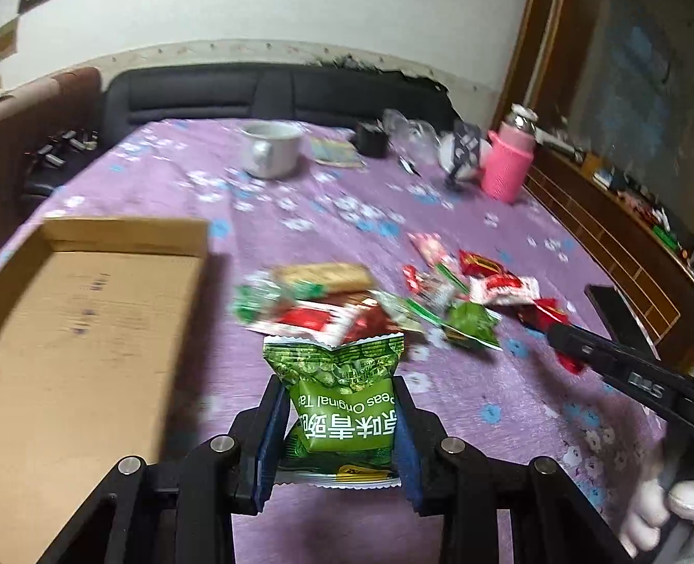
Tell me the distance from the viewpoint to the green pea packet. Report lengths in millimeters.

approximately 100 mm

I'd like to know the distance between the point at (190,89) and the point at (271,61). Report lengths in millimeters.

approximately 448 mm

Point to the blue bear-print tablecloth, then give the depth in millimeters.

I'd need a view that shows the blue bear-print tablecloth, and this one doesn't.

Find a white mug. Give the pixel, then the depth in millimeters.

(271,149), 371 mm

Point to the purple flowered tablecloth.

(498,431)

